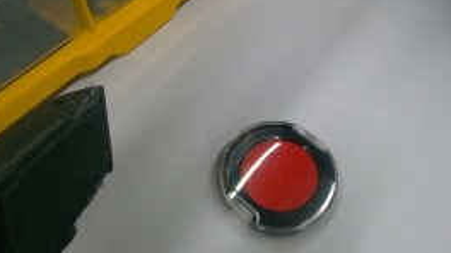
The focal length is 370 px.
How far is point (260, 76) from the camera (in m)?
0.25
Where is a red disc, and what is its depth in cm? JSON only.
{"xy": [279, 171], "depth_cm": 19.6}
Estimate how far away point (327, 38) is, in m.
0.28
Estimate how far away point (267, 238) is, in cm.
18.3
